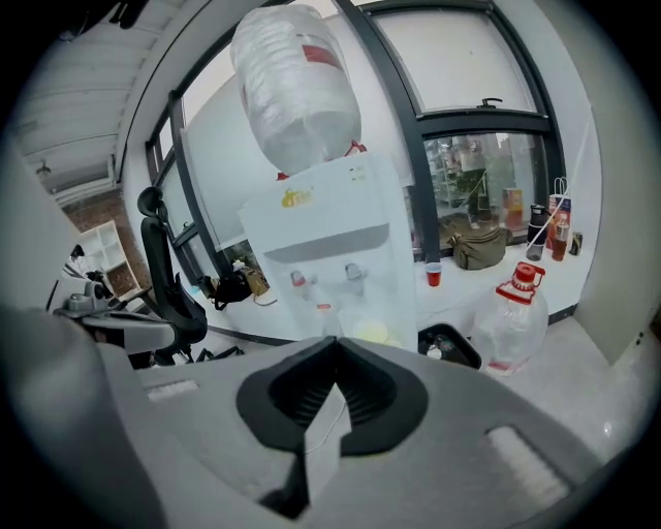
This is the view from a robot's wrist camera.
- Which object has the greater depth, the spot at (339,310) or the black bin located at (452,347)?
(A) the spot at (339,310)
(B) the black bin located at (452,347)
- B
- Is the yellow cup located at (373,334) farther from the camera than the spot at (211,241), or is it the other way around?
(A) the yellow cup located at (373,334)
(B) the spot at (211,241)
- B
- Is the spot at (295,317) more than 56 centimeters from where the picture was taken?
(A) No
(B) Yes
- A
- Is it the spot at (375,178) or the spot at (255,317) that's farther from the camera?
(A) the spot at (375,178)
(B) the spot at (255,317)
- B
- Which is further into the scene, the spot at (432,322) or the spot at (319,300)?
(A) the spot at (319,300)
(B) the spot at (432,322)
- B
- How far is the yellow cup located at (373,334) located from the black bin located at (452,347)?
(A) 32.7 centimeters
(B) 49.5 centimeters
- B
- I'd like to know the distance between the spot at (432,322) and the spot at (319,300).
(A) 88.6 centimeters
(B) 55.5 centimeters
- B
